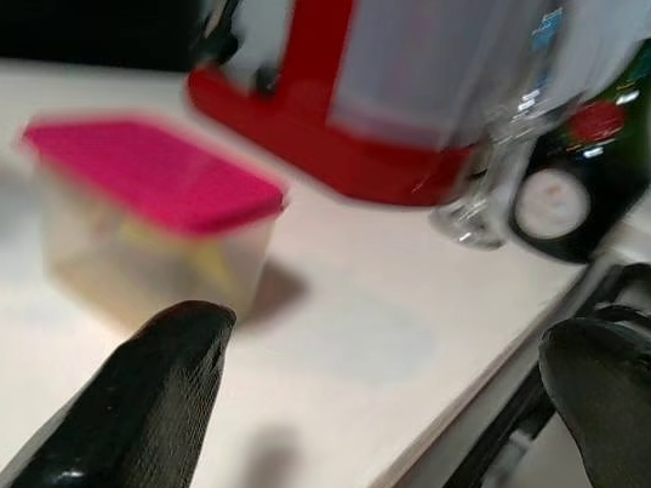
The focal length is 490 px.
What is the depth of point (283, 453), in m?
0.180
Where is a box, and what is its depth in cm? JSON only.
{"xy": [146, 218], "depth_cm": 17.0}
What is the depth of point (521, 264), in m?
0.398
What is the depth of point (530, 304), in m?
0.344
